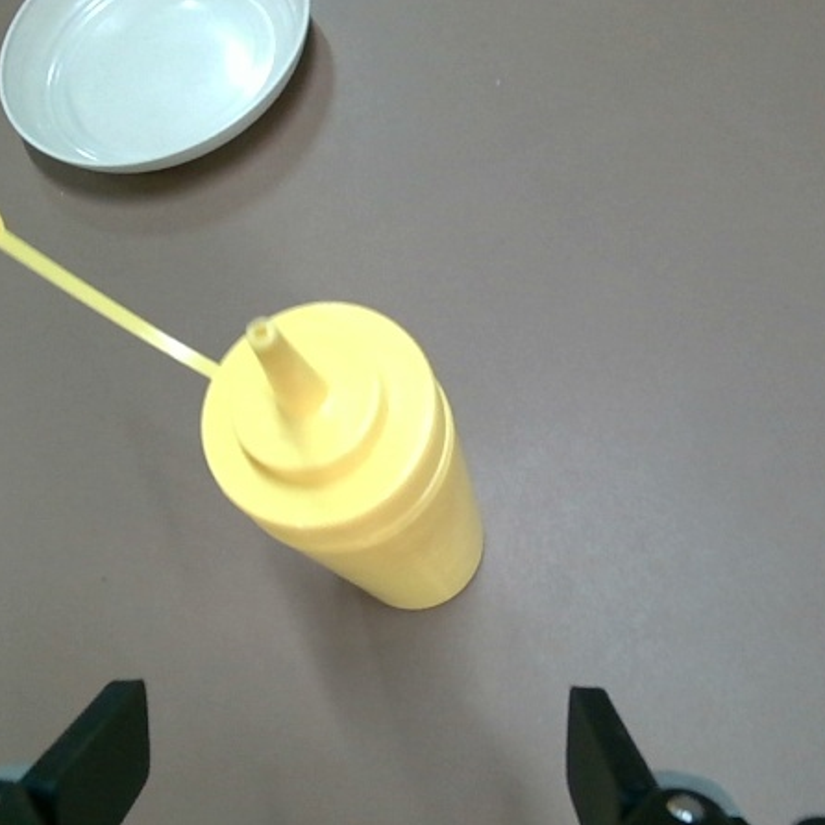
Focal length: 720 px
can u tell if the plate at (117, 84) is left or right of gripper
The answer is left.

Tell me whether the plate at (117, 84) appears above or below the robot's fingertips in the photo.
In the photo, the plate at (117, 84) is above the robot's fingertips.

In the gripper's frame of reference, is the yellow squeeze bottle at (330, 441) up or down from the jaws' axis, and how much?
Go 5.9 cm up.

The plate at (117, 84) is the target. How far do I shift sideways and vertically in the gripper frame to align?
It's 17.2 cm left and 25.2 cm up in the gripper's frame.

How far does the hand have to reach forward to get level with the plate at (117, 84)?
31.8 cm ahead.

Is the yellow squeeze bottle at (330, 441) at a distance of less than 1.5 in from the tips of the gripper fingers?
No

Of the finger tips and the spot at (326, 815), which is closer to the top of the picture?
The finger tips are closer to the top edge than the spot at (326, 815).

